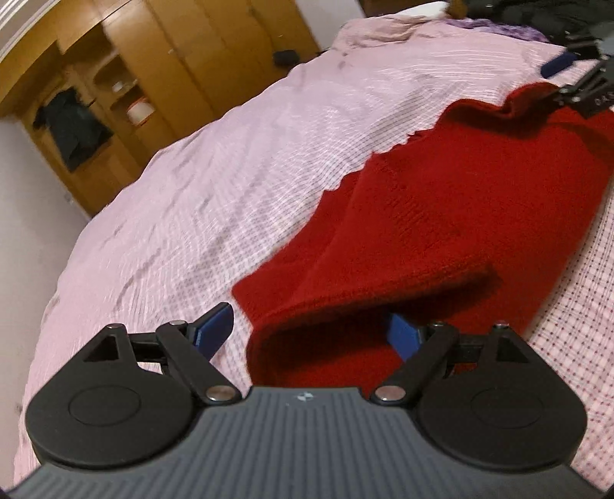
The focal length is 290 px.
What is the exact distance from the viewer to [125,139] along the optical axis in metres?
2.677

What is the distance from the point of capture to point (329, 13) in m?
1.885

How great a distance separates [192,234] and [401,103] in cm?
39.3

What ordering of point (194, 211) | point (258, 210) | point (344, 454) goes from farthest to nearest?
point (194, 211) > point (258, 210) > point (344, 454)

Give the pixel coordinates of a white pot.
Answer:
(140,111)

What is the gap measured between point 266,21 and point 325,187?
2.718 m

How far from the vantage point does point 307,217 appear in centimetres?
32.0

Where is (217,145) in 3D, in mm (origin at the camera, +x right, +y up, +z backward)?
(-269, 290, -803)

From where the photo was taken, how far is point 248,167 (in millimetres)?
535

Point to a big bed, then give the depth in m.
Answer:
[238, 161], 0.588 m

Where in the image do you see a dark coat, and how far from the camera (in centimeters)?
(73, 131), 220.6 centimeters

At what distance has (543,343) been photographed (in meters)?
0.124

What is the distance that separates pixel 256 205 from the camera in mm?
393

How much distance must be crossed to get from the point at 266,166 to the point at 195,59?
2.409m

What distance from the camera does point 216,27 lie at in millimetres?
2000

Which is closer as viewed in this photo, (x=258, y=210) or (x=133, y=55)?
(x=258, y=210)

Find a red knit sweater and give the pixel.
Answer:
(461,200)

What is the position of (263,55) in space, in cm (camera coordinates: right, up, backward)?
(-41.4, 176.7, -229.5)

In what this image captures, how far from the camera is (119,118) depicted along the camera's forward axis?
2.517 metres

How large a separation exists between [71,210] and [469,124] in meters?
3.897

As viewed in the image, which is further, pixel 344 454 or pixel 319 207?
pixel 319 207
